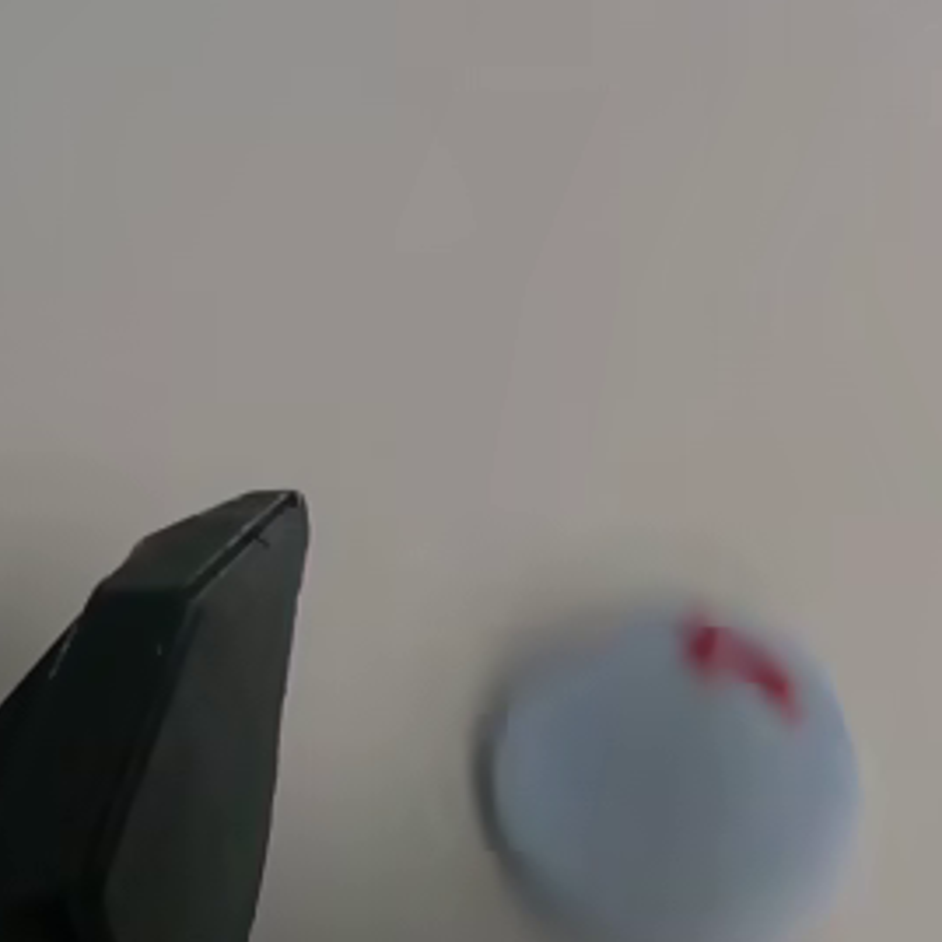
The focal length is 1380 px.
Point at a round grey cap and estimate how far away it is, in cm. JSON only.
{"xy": [670, 779], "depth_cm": 18.2}
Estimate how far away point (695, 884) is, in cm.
17.4
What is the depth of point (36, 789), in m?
0.084
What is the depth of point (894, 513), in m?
0.210
